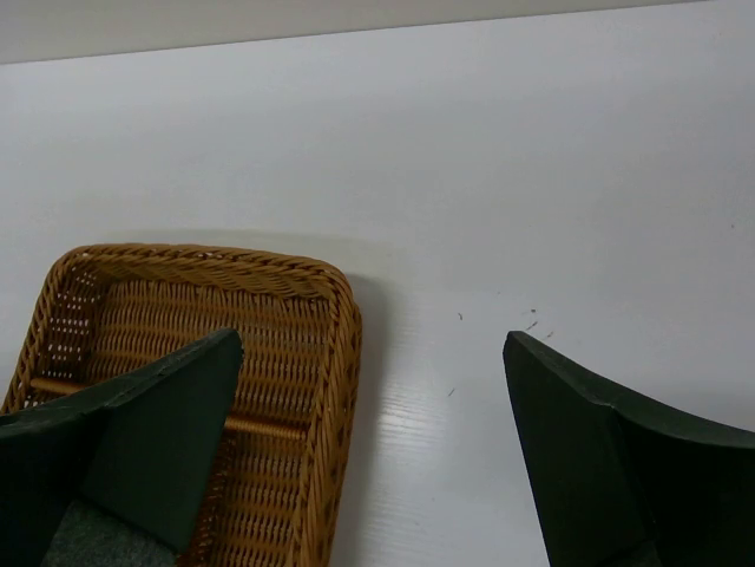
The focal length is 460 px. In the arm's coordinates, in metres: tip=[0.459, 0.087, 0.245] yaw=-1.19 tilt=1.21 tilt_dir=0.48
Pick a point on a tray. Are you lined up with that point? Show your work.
Tray: pixel (119, 306)
Where the gripper would land if lowered straight down: (456, 396)
Error right in the picture ≈ -0.318 m
Error up in the picture ≈ 0.088 m
Picture right, in the arm's axes = (cos(yaw), sin(yaw)) = (cos(-1.19), sin(-1.19)) = (0.372, -0.928)
Picture up, in the arm's axes = (-sin(yaw), cos(yaw)) = (0.928, 0.372)
Move = error right × picture right + error up × picture up = -0.318 × (0.372, -0.928) + 0.088 × (0.928, 0.372) = (-0.037, 0.328) m
New position = tip + move = (0.459, 0.087) + (-0.037, 0.328) = (0.422, 0.415) m
Length of the move = √((-0.037)² + 0.328²) = 0.330 m
Lined up (within 0.02 m)? 0.330 ≥ 0.02, so no
